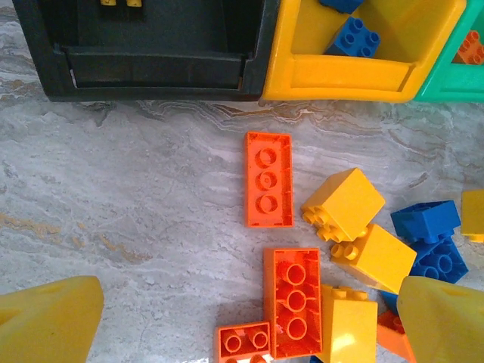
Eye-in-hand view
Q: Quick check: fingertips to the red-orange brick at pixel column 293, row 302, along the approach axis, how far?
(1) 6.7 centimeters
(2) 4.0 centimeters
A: 1
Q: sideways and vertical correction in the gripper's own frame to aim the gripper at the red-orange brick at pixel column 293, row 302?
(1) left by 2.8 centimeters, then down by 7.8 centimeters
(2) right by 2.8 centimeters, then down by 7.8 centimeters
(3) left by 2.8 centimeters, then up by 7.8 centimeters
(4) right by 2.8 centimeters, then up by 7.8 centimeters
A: 2
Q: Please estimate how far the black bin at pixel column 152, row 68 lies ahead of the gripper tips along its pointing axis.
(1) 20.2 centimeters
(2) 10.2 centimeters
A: 2
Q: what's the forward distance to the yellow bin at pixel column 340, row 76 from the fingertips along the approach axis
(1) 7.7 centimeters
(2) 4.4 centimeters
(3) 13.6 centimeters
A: 3
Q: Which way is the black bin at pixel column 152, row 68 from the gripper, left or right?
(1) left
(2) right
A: 1
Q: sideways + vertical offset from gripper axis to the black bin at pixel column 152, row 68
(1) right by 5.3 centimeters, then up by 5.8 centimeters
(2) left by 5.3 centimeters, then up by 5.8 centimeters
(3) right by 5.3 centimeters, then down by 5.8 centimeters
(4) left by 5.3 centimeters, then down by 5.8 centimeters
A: 2
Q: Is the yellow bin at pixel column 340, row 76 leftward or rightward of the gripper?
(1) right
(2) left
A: 1
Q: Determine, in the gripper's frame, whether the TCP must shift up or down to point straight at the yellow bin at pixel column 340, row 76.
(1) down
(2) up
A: 2
